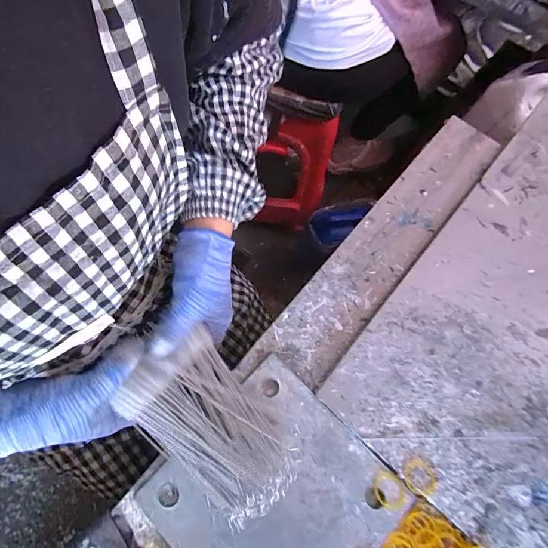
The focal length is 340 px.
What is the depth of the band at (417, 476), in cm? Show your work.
Endpoints: (404, 462), (433, 491)
Actual size ≈ 4.0 cm
Size in pixels = √((433 - 404)² + (491 - 462)²) = 41 px
Distance from the camera = focal length × actual size / size in pixels = 340 × 4.0 / 41 = 33.2 cm
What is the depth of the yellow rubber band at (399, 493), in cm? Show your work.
Endpoints: (389, 471), (389, 510)
Actual size ≈ 3.7 cm
Size in pixels = 510 - 471 = 39 px
Distance from the camera = focal length × actual size / size in pixels = 340 × 3.7 / 39 = 32.3 cm
